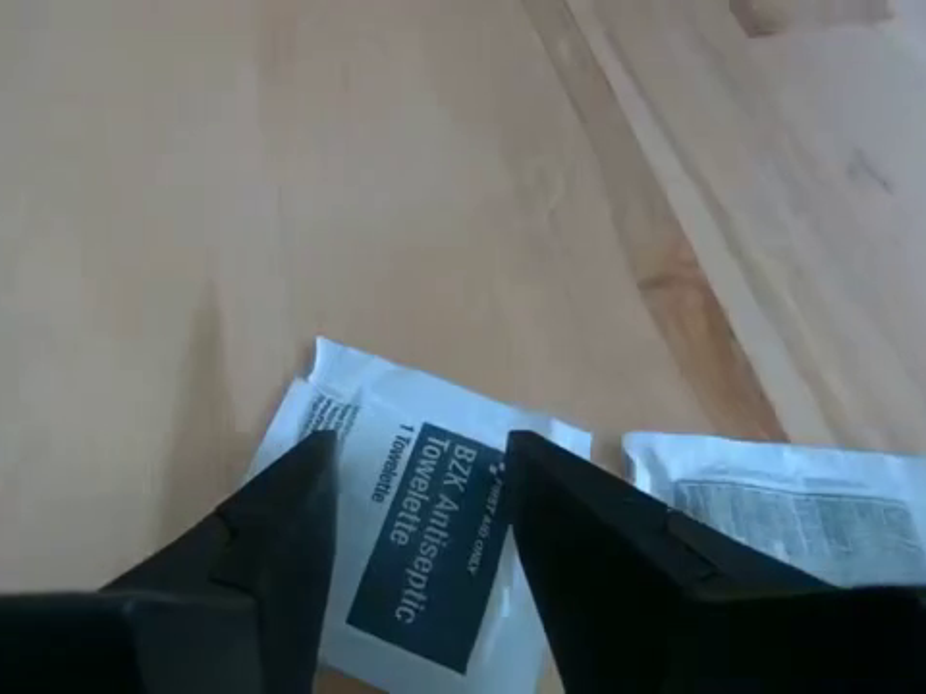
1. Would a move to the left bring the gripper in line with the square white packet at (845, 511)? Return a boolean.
false
